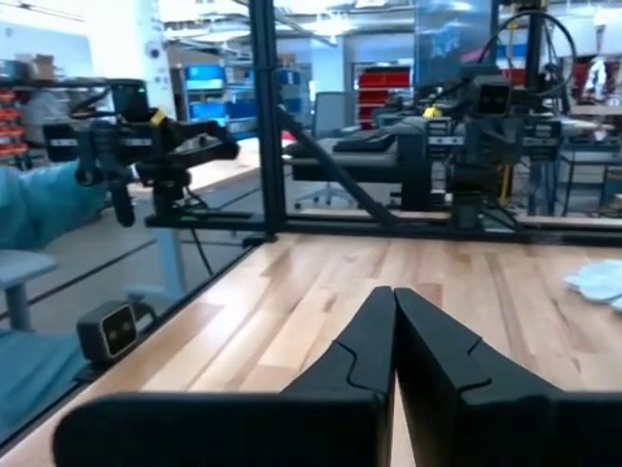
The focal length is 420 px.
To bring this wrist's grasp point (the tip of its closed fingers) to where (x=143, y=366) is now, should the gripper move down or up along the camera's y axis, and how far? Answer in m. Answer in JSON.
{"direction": "down", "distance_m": 0.117}

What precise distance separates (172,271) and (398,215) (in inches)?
69.92

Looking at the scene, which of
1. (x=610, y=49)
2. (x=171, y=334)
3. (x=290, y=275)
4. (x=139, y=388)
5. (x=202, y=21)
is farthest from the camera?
(x=202, y=21)

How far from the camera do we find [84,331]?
1.480 ft

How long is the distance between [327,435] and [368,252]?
0.705 metres

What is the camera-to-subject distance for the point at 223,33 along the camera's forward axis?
15.879 feet

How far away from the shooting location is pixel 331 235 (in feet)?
2.757

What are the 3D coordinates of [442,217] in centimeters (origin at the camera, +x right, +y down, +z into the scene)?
(26.6, -3.3, 82.6)

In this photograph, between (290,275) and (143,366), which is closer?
(143,366)

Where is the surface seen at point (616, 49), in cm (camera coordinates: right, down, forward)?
(182.1, -109.9, 232.1)

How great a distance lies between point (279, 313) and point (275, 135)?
39.4 centimetres

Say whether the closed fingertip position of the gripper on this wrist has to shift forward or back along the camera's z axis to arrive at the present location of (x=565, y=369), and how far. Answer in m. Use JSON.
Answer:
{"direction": "forward", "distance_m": 0.267}

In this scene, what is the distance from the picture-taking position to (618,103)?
2.516 meters

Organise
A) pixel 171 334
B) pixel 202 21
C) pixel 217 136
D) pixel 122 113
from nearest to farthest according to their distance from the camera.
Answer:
pixel 171 334 < pixel 122 113 < pixel 217 136 < pixel 202 21

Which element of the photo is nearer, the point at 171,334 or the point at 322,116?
the point at 171,334

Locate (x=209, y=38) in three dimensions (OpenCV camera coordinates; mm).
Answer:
(-1120, -2176, 4821)

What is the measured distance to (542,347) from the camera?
413 millimetres

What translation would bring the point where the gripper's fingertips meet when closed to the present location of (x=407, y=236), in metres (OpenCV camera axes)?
(0.165, -0.013, 0.688)

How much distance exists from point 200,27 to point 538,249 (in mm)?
4995

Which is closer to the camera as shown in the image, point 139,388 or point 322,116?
point 139,388

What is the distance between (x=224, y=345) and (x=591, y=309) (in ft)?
1.437

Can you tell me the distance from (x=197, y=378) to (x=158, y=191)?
649 millimetres

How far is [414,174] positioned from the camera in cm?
116.4

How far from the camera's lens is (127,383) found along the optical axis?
420 mm

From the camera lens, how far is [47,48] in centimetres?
437.0

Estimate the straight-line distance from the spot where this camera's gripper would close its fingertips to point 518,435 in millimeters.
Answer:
66

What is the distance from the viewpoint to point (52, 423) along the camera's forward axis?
1.221 ft
